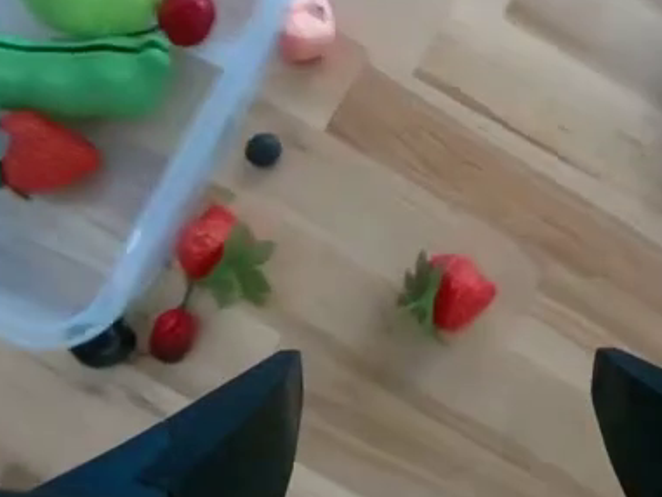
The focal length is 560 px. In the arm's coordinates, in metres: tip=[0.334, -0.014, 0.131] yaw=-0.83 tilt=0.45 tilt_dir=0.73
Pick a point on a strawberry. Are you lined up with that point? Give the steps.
Strawberry: pixel (447, 292)
Spot straight below the gripper: (424, 347)
Gap right in the image ≈ 0.008 m
Gap up in the image ≈ 0.024 m
Image right, in the arm's axes = (cos(yaw), sin(yaw)) = (cos(-0.83), sin(-0.83)) = (0.675, -0.738)
Image up, in the arm's axes = (-sin(yaw), cos(yaw)) = (0.738, 0.675)
Move = gap right × image right + gap up × image up = 0.008 × (0.675, -0.738) + 0.024 × (0.738, 0.675) = (0.023, 0.010) m
Target = tip + move = (0.334, -0.014) + (0.023, 0.010) = (0.357, -0.004) m
Distance to move = √(0.023² + 0.010²) = 0.025 m
Lined up (within 0.02 m)? 0.025 ≥ 0.02, so no
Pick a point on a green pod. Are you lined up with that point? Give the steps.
Green pod: pixel (54, 66)
Spot straight below the gripper: (424, 347)
Gap right in the image ≈ -0.148 m
Gap up in the image ≈ 0.109 m
Image right, in the arm's axes = (cos(yaw), sin(yaw)) = (cos(-0.83), sin(-0.83)) = (0.675, -0.738)
Image up, in the arm's axes = (-sin(yaw), cos(yaw)) = (0.738, 0.675)
Move = gap right × image right + gap up × image up = -0.148 × (0.675, -0.738) + 0.109 × (0.738, 0.675) = (-0.019, 0.183) m
Target = tip + move = (0.334, -0.014) + (-0.019, 0.183) = (0.315, 0.169) m
Distance to move = √((-0.019)² + 0.183²) = 0.184 m
Lined up (within 0.02 m)? 0.184 ≥ 0.02, so no
